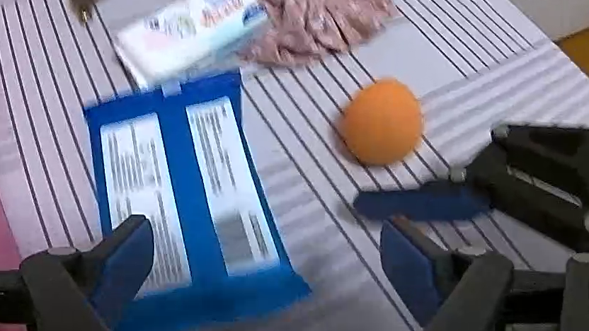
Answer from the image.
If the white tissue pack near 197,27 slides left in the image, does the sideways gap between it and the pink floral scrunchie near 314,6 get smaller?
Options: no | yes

no

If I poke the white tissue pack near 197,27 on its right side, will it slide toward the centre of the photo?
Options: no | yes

no

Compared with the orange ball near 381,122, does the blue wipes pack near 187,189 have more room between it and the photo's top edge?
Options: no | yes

yes

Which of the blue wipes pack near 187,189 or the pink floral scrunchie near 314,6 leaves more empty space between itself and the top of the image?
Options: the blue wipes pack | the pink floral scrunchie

the blue wipes pack

